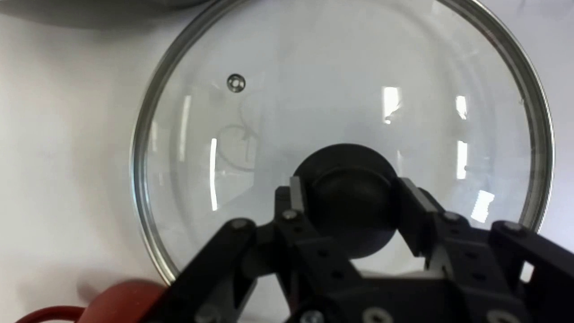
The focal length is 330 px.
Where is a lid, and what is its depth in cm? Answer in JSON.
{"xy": [397, 76], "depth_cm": 21.8}
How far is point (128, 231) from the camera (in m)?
0.238
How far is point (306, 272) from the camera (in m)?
0.094
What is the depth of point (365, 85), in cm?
21.8
